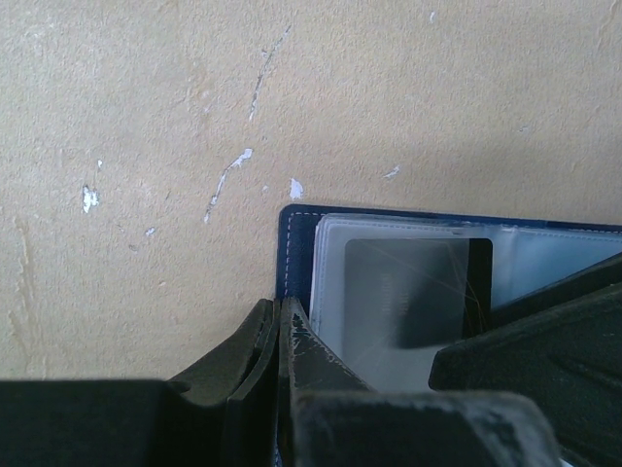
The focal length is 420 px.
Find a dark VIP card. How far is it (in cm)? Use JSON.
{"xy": [418, 279], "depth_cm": 15.3}
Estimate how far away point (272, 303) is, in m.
0.14
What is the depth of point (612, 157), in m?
0.17
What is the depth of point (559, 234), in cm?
16.5
